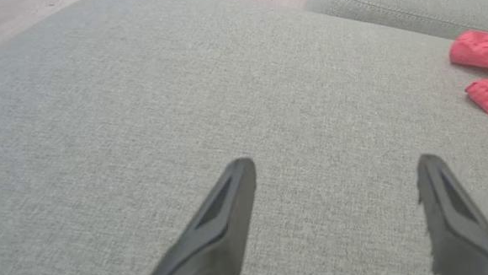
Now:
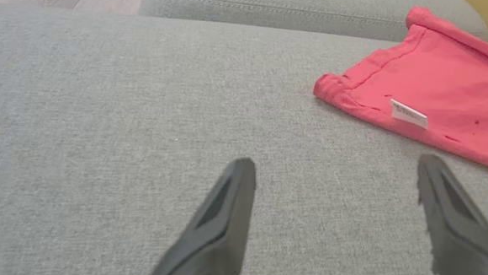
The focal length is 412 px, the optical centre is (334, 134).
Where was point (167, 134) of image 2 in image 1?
[367, 108]
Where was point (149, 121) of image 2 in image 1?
[352, 96]
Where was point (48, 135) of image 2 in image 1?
[282, 94]
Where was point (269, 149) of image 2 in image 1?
[448, 133]
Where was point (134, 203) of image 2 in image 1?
[350, 154]
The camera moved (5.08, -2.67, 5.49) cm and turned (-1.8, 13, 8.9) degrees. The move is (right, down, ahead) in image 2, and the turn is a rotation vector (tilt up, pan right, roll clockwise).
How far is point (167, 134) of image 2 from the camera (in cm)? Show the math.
Same point in image 1: (367, 108)
Lens distortion: small
With the camera's turn undone = (367, 108) rotated by (1.8, -13, -8.9) degrees = (268, 97)
Parallax in x = 268 − 167 = 101 px
Pixels from centre = 268 − 334 = -66 px
Depth = (focal length × move right − pixels from centre × move ahead) ÷ parallax = (412 × 5.08 − (-66) × 5.49) ÷ 101 = (2092.96 − (-362.34)) ÷ 101 = 2455.3 ÷ 101 = 24.3 cm
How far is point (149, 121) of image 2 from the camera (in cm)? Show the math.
Same point in image 1: (352, 96)
Lens distortion: small
With the camera's turn undone = (352, 96) rotated by (1.8, -13, -8.9) degrees = (251, 87)
Parallax in x = 251 − 149 = 102 px
Pixels from centre = 251 − 334 = -83 px
Depth = (focal length × move right − pixels from centre × move ahead) ÷ parallax = (412 × 5.08 − (-83) × 5.49) ÷ 102 = (2092.96 − (-455.67)) ÷ 102 = 2548.63 ÷ 102 = 25.0 cm
